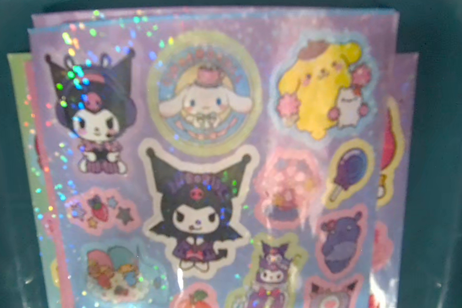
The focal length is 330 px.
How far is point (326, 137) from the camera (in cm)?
7.5
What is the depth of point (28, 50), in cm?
8.2
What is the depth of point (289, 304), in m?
0.087
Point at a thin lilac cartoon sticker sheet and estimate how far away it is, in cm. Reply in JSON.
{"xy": [207, 118], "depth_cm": 7.3}
